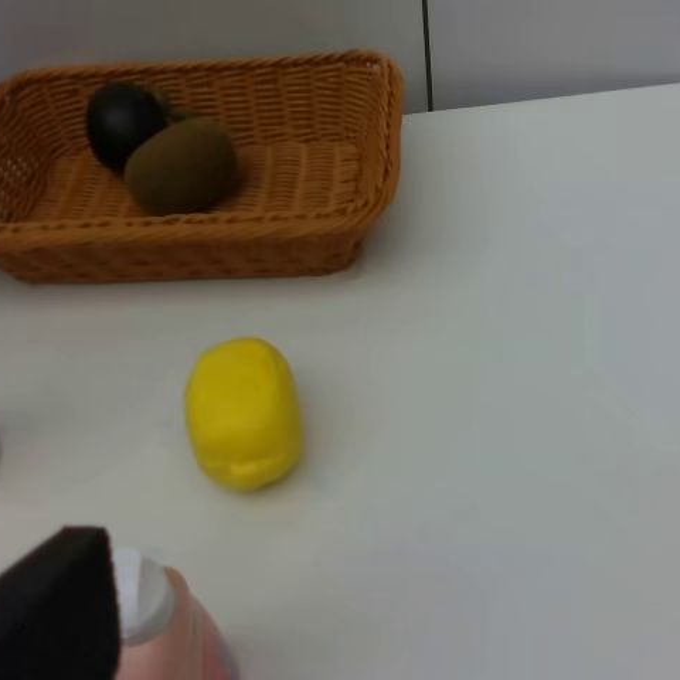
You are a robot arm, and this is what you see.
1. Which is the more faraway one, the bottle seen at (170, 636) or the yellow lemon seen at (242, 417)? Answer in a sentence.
When the bottle seen at (170, 636) and the yellow lemon seen at (242, 417) are compared by camera distance, the farther is the yellow lemon.
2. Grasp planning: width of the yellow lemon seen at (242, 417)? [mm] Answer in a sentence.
Measured across, the yellow lemon seen at (242, 417) comes to 54 millimetres.
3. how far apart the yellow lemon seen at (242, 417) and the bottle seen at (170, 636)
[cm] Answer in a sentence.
distance from the yellow lemon seen at (242, 417) to the bottle seen at (170, 636) is roughly 12.6 centimetres
